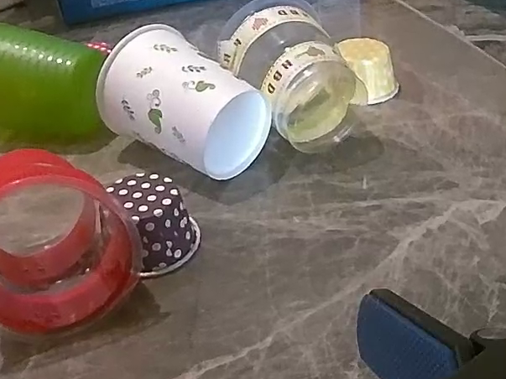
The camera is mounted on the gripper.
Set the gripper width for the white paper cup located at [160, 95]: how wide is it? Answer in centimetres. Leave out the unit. 5
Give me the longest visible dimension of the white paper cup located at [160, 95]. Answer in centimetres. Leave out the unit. 10
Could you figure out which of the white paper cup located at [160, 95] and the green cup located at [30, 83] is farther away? green cup
